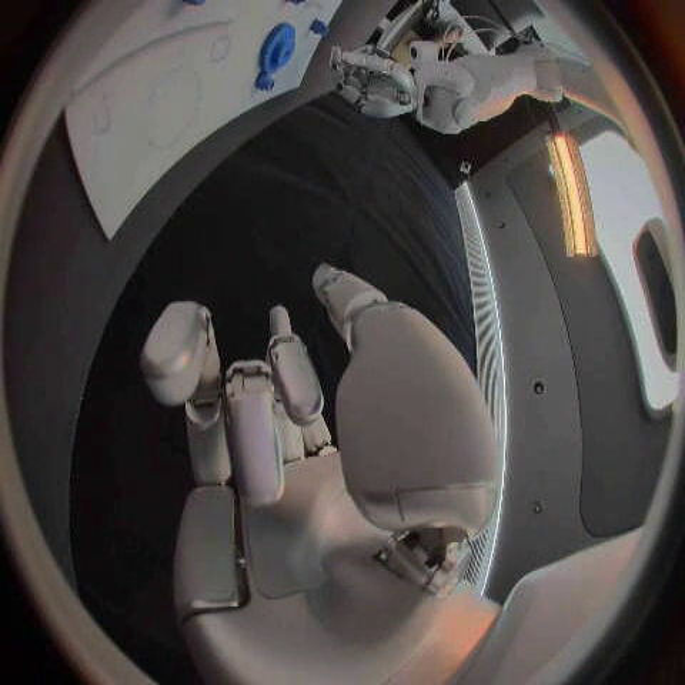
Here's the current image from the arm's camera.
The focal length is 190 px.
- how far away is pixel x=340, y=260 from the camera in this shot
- 76.0 cm
